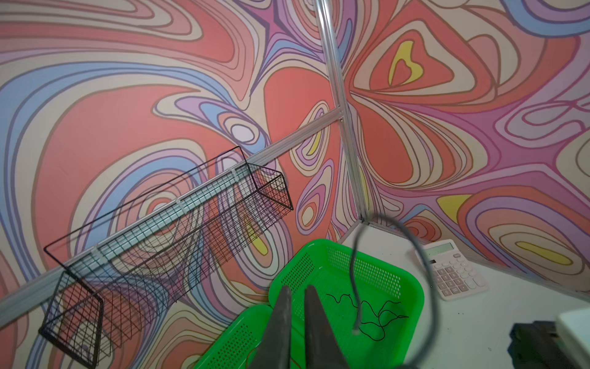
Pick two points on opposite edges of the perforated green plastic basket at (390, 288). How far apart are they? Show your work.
Actual size ≈ 37.5 cm
Edge pixels: (275, 277), (413, 333)
Size in pixels = sqrt((413 - 275)^2 + (333 - 277)^2) = 149 px
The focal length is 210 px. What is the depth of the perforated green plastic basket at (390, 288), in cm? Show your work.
Depth = focal length * actual size / size in pixels = 210 * 37.5 / 149 = 52.9 cm
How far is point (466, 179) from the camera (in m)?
0.566
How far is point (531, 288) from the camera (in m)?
0.504
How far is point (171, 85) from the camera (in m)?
0.446
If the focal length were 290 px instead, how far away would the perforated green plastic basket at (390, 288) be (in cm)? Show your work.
Depth = focal length * actual size / size in pixels = 290 * 37.5 / 149 = 73.0 cm
